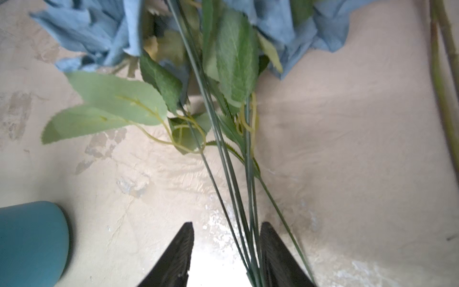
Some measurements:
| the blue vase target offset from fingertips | 184mm to the left, 87mm down, 35mm forward. |
